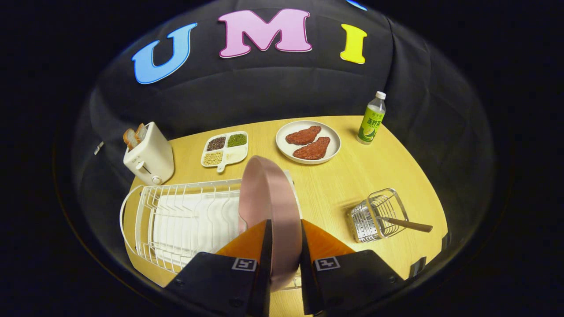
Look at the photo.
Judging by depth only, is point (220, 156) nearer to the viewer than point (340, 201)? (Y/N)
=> N
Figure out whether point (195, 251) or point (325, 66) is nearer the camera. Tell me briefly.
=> Point (195, 251), by the look of it.
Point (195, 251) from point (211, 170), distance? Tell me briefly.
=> It's about 26.0 cm.
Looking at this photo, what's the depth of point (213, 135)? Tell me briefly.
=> It's 49.5 cm away.
